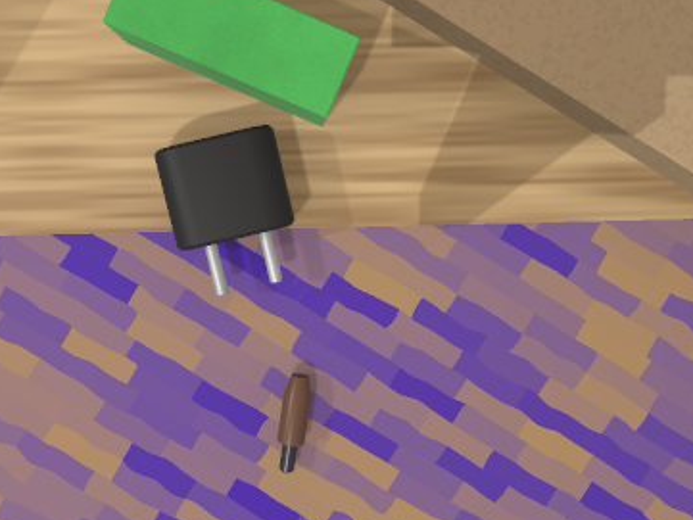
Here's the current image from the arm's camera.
the box at (669, 22) distance from viewpoint = 0.241 metres
the point at (430, 492) camera depth = 0.277 metres
the block at (231, 33) vs the point at (469, 511) closest = the block at (231, 33)
the plug at (294, 419) z distance from camera = 0.260 metres
the point at (62, 471) range from camera = 0.265 metres
